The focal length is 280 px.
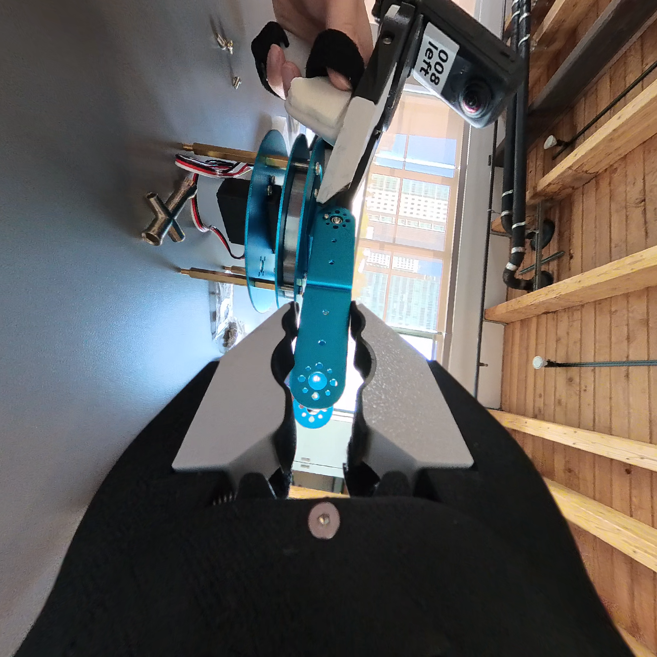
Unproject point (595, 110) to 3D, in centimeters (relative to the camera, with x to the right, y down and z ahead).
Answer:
(262.2, -214.8, 271.0)

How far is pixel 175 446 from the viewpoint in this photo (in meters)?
0.067

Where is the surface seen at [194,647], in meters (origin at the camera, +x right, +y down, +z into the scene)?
(-0.018, 0.043, 0.037)

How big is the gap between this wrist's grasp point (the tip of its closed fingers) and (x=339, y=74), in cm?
14.4

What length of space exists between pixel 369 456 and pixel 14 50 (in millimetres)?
147

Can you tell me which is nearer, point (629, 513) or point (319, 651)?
point (319, 651)

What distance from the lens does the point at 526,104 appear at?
3.105 metres

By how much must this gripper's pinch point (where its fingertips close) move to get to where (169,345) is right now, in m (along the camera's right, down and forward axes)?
(-0.099, 0.024, 0.021)

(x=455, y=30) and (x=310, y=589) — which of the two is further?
(x=455, y=30)

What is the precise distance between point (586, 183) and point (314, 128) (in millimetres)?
3777

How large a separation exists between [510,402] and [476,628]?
12.806ft

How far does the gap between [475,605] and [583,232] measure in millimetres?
3651

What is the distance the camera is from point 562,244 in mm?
2850

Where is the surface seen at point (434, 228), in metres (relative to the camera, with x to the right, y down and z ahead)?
(1.552, -1.462, 4.040)

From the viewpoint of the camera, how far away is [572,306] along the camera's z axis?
257.7cm

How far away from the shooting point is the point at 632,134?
215.3 centimetres

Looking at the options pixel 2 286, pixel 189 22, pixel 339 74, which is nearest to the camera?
pixel 2 286

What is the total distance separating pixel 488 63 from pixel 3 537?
13.72 inches

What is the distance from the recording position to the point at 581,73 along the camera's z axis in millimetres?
2671

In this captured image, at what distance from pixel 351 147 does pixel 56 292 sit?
16.4cm

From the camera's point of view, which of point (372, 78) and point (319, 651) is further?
point (372, 78)

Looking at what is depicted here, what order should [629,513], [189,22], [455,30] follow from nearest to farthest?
[189,22]
[455,30]
[629,513]

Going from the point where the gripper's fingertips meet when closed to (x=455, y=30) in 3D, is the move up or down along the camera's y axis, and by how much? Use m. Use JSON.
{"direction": "up", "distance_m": 0.194}

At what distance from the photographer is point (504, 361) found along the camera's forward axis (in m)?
3.453

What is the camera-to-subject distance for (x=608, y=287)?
211.2 cm

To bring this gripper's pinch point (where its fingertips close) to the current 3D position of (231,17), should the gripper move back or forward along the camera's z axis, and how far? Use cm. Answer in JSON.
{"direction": "forward", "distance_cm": 3.4}

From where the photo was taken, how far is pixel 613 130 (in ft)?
7.043
